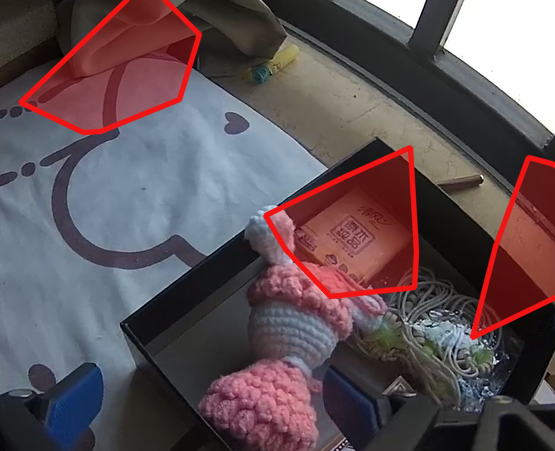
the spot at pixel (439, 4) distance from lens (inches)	12.5
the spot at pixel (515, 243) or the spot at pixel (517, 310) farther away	spot at pixel (515, 243)
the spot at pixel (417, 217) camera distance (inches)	11.4
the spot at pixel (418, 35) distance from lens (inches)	13.8
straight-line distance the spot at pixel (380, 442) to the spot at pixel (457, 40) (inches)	15.0
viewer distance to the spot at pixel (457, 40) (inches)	14.0
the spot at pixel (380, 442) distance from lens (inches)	3.0
